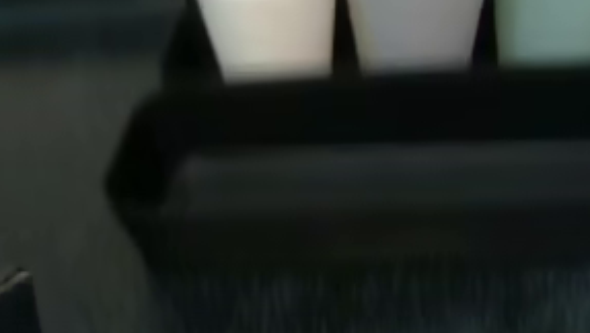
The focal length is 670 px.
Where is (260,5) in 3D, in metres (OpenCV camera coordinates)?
(-0.016, -0.075, 0.305)

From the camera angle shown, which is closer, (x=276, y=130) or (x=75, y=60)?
(x=276, y=130)

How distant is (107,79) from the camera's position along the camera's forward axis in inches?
16.83

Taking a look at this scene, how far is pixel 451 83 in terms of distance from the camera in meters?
0.311

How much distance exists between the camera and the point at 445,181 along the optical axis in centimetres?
31.9

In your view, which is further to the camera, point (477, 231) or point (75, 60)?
point (75, 60)

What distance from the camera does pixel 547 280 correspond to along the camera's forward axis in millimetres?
273

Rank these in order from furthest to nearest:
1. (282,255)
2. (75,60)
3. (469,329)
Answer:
1. (75,60)
2. (282,255)
3. (469,329)

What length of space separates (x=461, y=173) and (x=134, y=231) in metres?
0.154

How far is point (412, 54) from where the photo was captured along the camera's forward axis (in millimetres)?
327

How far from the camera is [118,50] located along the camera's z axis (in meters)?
0.455

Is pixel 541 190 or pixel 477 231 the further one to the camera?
pixel 541 190

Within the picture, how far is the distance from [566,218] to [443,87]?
8.8cm

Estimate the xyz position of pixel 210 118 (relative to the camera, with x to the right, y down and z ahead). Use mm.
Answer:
(-41, -24, 329)

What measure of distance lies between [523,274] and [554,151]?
81 mm

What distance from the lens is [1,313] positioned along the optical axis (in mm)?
91

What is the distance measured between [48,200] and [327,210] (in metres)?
0.159

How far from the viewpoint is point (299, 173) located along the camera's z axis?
0.334 m

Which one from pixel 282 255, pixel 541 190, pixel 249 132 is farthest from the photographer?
pixel 249 132

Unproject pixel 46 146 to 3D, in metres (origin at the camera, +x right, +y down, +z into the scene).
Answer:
(-0.139, -0.011, 0.377)

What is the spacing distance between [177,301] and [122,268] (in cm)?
3.5

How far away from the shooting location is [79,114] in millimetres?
401

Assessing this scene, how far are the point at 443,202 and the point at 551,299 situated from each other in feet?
0.198
